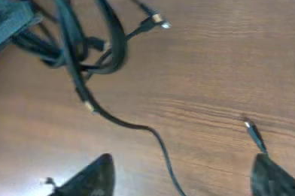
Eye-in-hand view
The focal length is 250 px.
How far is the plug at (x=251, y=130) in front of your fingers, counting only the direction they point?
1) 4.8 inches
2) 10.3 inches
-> 2)
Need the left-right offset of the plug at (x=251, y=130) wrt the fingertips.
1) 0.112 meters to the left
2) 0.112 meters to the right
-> 2)
